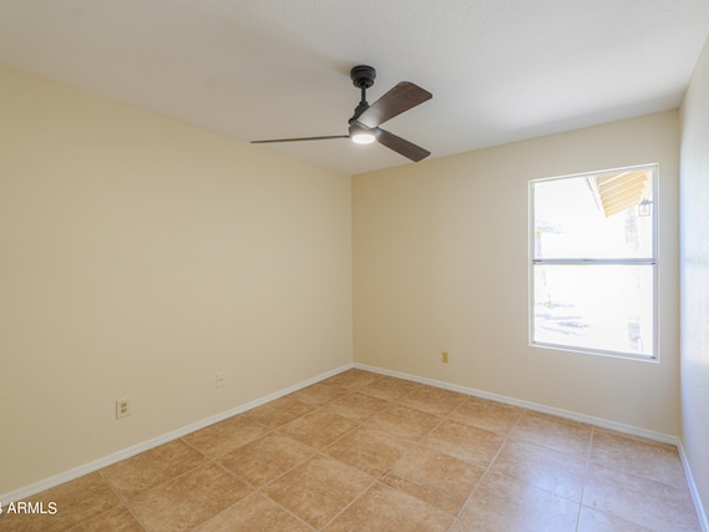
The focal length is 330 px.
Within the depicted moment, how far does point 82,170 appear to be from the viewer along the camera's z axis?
2306 millimetres

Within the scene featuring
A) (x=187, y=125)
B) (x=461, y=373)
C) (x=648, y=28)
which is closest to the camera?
(x=648, y=28)

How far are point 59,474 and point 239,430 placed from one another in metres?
1.13

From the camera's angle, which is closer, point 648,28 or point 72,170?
point 648,28

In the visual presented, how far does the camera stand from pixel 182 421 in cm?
280

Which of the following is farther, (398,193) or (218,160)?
(398,193)

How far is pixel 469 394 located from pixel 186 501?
268 cm

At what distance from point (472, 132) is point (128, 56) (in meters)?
2.58

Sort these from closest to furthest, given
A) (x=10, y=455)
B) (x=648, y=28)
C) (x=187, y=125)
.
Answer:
1. (x=648, y=28)
2. (x=10, y=455)
3. (x=187, y=125)

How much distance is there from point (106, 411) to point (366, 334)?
2.76 metres

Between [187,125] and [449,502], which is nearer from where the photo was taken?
[449,502]

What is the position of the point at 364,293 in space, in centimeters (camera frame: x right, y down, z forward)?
(15, 37, 440)

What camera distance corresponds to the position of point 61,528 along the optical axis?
71.7 inches

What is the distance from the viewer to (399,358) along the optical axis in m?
4.06

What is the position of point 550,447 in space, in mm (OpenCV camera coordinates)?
(1503, 1391, 2465)

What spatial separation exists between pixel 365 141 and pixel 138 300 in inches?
81.0

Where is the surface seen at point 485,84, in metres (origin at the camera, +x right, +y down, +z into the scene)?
(0.87, -1.21, 2.15)

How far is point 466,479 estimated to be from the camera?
7.04 feet

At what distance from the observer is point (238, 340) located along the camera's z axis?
10.5 ft

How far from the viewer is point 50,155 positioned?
218cm

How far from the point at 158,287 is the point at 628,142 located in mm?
3966

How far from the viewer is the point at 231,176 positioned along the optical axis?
3125mm

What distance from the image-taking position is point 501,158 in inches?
128
